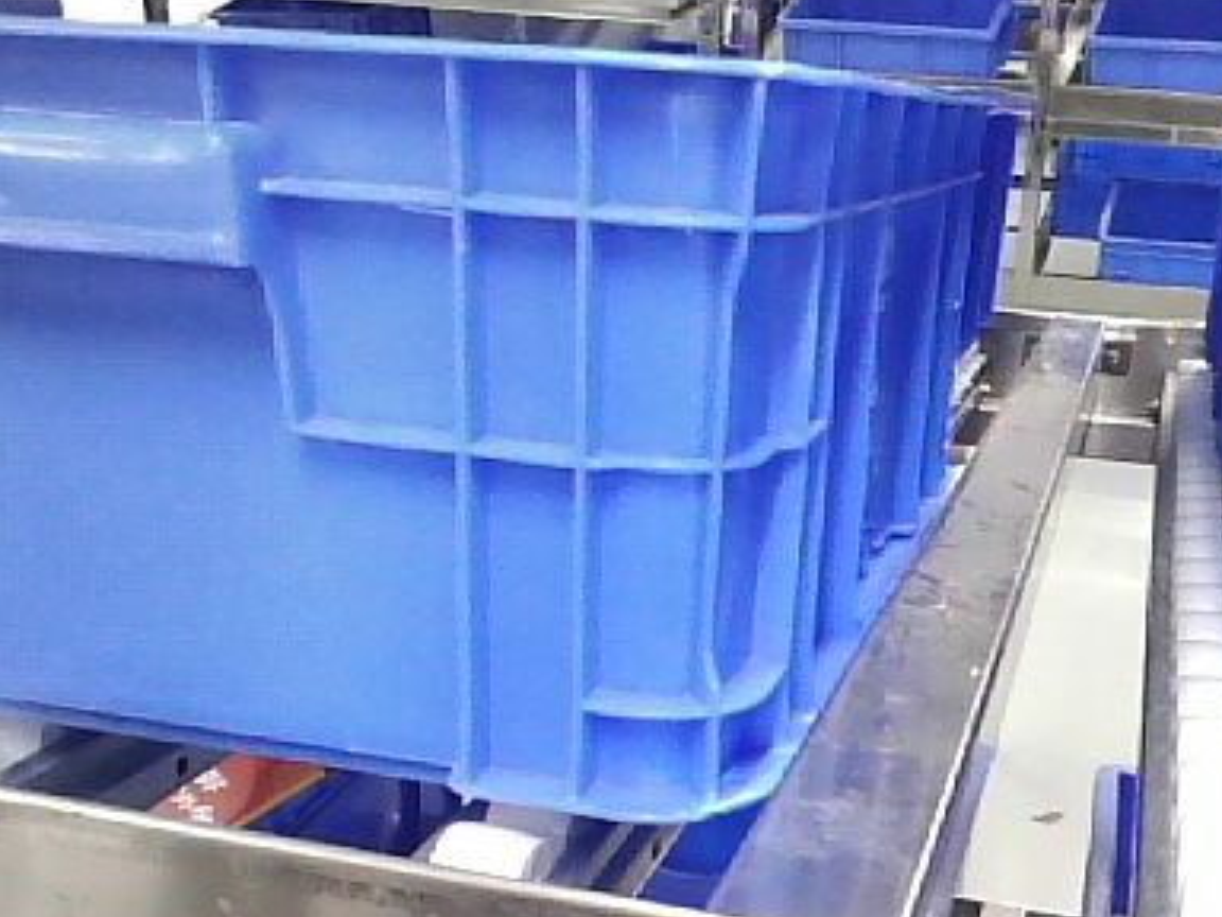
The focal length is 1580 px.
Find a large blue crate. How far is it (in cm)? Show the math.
Position in the image: (399, 405)
Endpoints: (328, 760), (375, 38)
Apparent size = sqrt((375 - 328)**2 + (760 - 38)**2) = 724 px
True size ~ 16.5 cm
Depth = focal length * true size / apparent size = 1580 * 16.5 / 724 = 36.0 cm
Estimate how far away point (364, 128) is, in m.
0.320
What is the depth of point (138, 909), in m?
0.315
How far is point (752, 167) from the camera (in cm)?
31.0
